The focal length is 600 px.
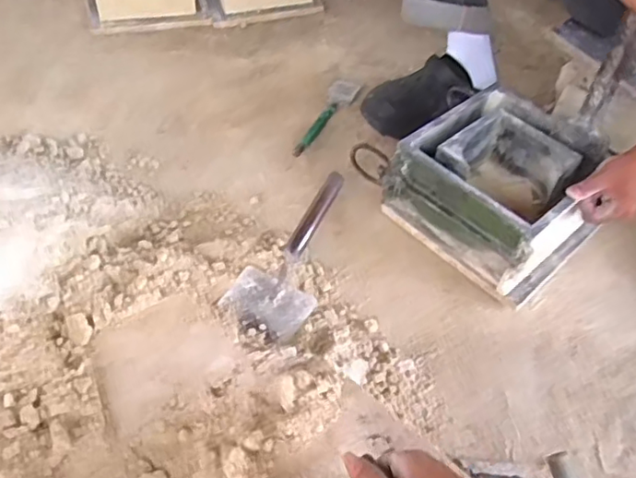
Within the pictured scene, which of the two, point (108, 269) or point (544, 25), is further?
point (544, 25)

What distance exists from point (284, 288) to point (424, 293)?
0.195m

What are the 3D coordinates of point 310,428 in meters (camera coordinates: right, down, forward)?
(-0.008, 0.188, 0.595)

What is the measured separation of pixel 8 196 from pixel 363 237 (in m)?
0.485

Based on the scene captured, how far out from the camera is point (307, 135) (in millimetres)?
1011

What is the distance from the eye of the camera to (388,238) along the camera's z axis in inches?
34.92

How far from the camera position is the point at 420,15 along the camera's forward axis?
0.970 metres

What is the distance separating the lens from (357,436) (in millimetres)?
598

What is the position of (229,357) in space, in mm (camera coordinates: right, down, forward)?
(-102, 136, 687)

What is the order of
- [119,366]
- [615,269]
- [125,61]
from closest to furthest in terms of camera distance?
[119,366] < [615,269] < [125,61]

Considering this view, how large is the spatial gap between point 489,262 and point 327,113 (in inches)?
16.21

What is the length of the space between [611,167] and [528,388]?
30.5 centimetres

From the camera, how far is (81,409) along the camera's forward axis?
2.147 feet

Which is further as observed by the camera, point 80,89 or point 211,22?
point 211,22

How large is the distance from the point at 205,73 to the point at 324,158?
0.324 metres

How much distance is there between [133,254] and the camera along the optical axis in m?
0.788

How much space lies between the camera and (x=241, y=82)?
1116mm

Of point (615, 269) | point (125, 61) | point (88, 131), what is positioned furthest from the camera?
point (125, 61)

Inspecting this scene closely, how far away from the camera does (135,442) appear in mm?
647

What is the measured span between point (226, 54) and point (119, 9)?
230 millimetres

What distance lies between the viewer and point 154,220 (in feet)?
2.960

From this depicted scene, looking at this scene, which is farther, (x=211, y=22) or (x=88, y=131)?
(x=211, y=22)

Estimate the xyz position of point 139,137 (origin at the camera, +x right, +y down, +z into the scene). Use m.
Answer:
(-0.305, -0.174, 1.025)
